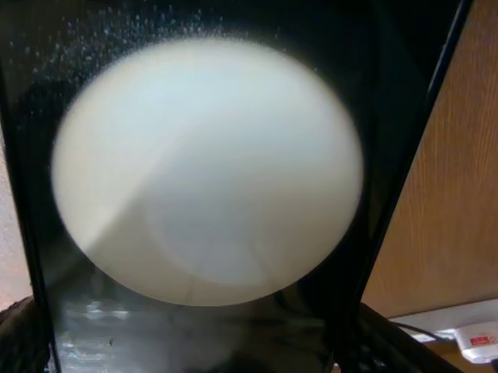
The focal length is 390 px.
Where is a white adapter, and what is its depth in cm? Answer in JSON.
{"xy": [484, 342], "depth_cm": 42.6}
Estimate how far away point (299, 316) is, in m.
0.086
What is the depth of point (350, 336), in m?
0.090
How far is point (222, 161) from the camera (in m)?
0.068
